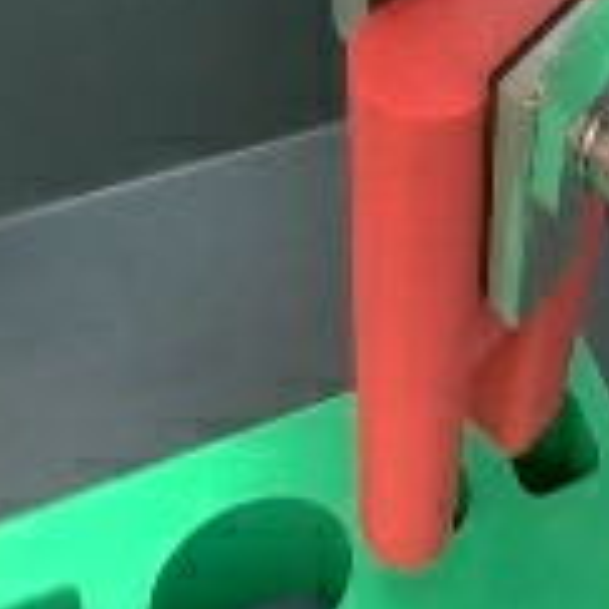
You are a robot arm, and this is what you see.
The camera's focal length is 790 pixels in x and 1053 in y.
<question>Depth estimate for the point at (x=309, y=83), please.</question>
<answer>0.373 m from the camera.</answer>
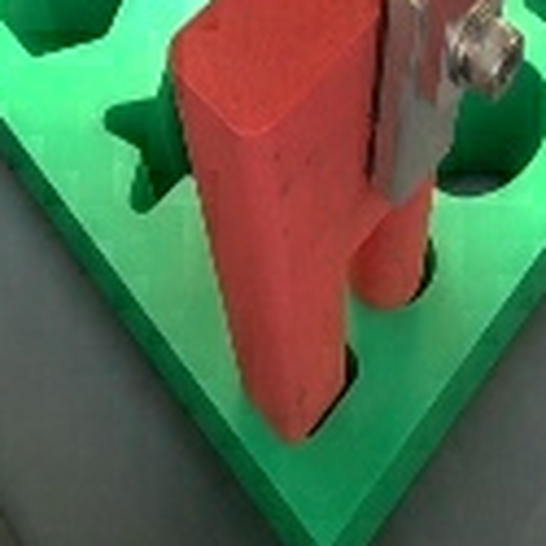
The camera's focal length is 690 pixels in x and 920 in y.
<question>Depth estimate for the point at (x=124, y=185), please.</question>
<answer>0.232 m from the camera.</answer>
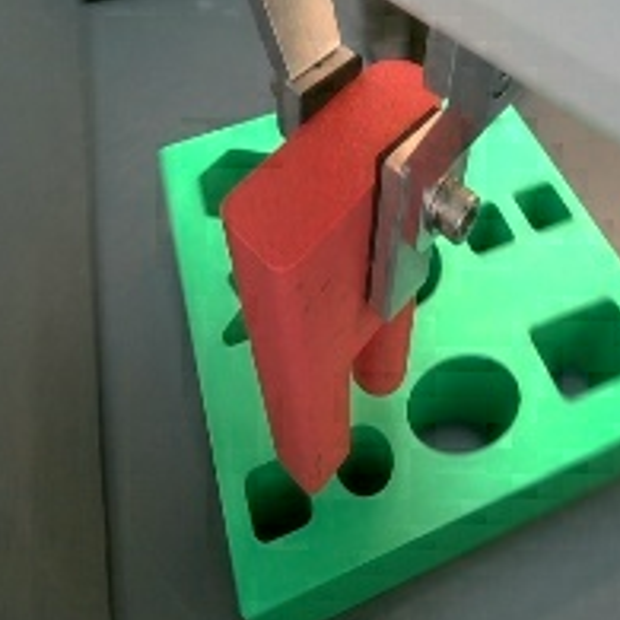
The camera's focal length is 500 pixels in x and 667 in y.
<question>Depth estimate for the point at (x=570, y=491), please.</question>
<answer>0.243 m from the camera.</answer>
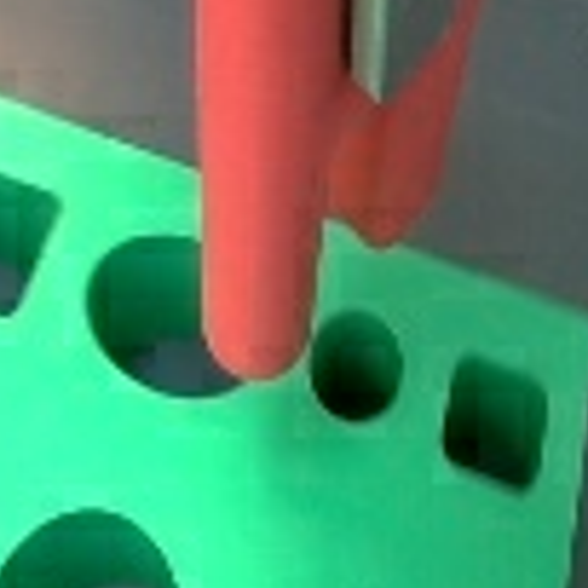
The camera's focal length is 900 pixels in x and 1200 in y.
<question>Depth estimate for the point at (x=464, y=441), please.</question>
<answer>0.287 m from the camera.</answer>
